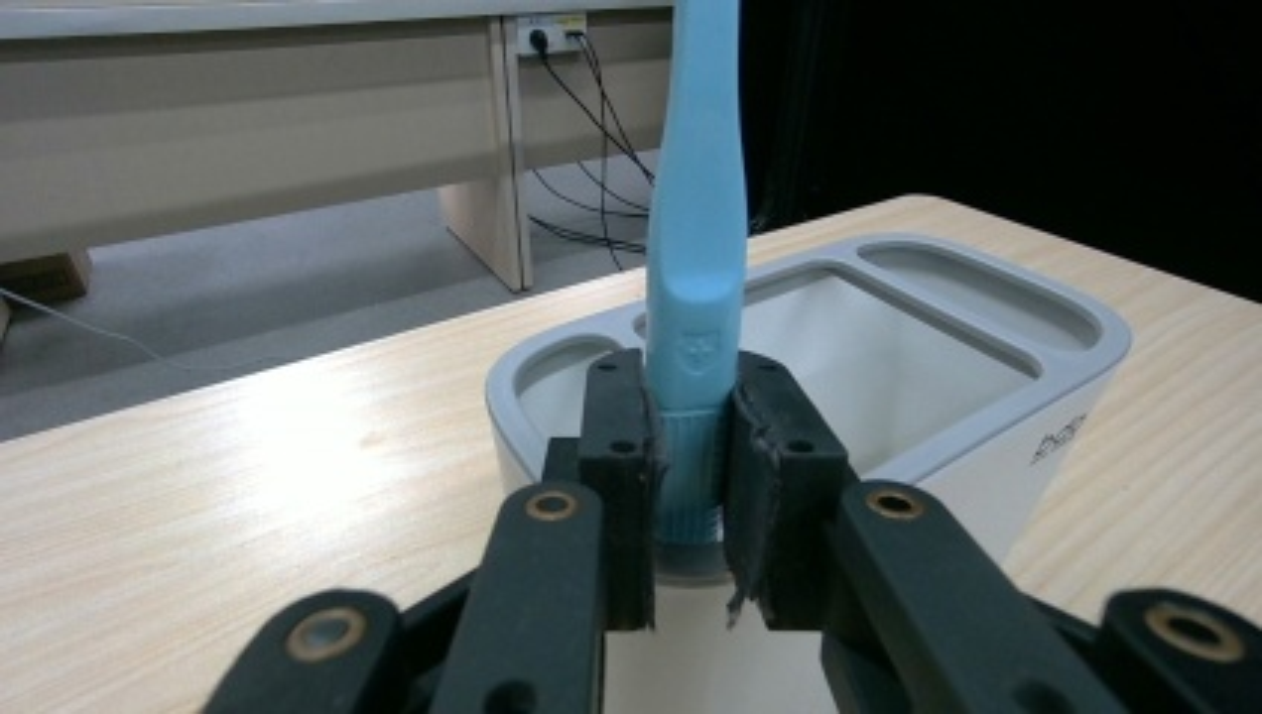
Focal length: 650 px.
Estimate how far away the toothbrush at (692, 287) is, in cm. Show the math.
Physical size ≈ 1.3 cm
Opposite edges: (647, 287), (742, 287)
Size in the image = 742 - 647 = 95 px
Distance = focal length · physical size / size in the image = 650 · 1.3 / 95 = 8.9 cm
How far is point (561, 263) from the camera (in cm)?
190.4
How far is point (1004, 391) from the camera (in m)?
0.151
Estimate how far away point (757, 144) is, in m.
1.374
